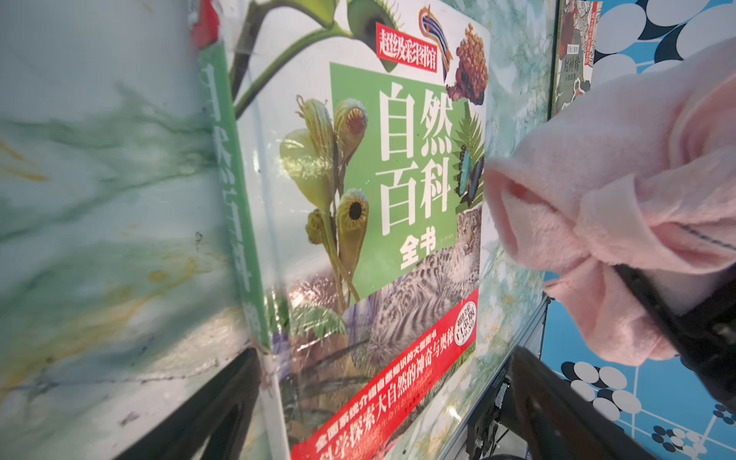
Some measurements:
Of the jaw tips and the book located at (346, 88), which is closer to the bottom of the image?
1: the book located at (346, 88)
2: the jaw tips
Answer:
2: the jaw tips
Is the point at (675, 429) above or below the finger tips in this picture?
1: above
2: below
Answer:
2: below
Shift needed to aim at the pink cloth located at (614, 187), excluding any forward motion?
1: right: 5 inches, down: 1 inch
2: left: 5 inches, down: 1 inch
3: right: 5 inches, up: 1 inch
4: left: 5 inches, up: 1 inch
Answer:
3: right: 5 inches, up: 1 inch
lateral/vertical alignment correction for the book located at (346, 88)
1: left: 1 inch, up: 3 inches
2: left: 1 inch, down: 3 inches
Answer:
1: left: 1 inch, up: 3 inches
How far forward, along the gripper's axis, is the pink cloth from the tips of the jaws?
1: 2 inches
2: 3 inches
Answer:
2: 3 inches
